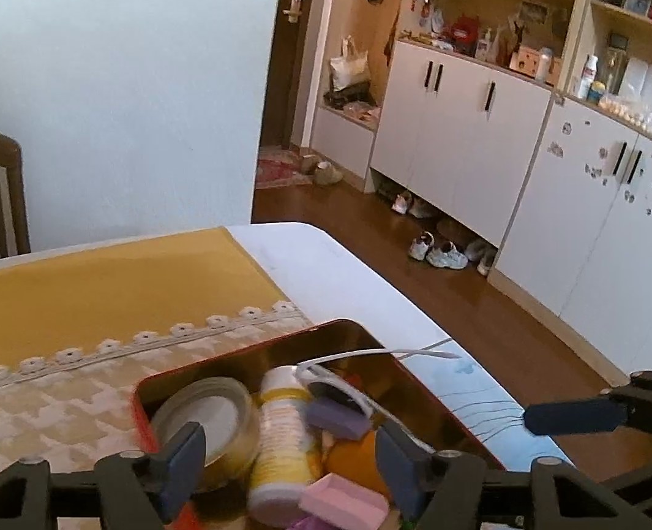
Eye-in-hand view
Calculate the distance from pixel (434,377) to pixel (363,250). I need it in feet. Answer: 5.9 ft
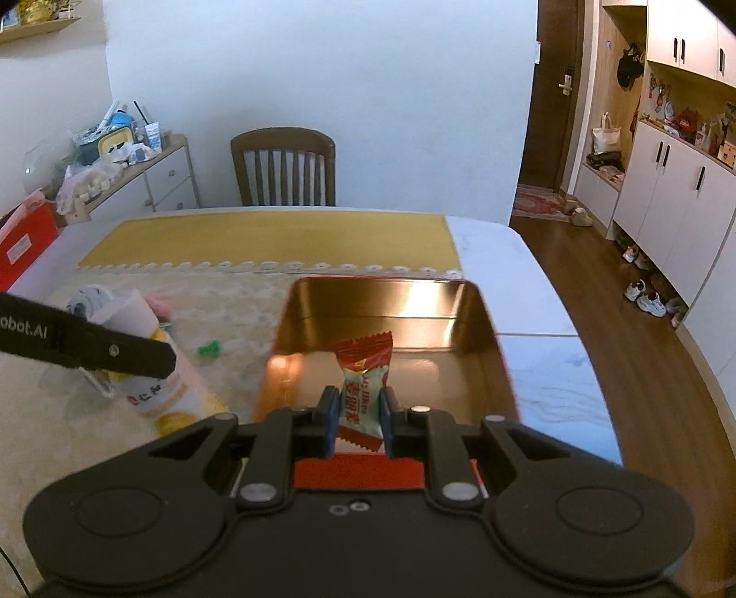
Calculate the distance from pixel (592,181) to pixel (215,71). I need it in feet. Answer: 8.8 ft
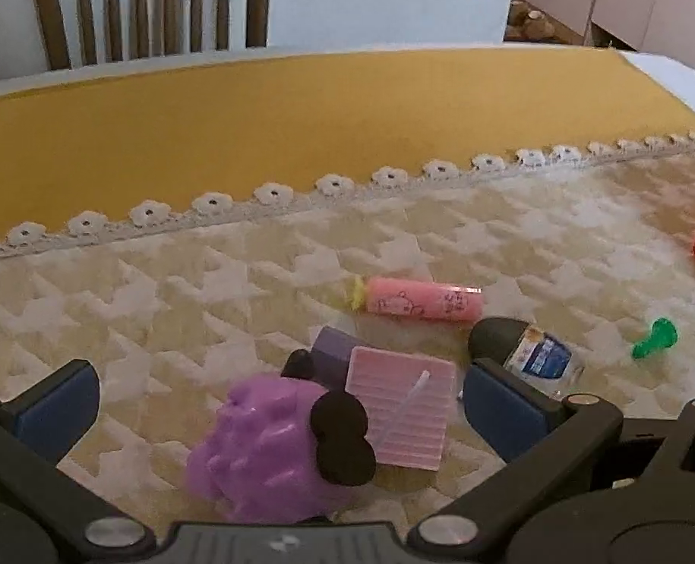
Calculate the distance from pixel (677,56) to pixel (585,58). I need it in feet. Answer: 6.5 ft
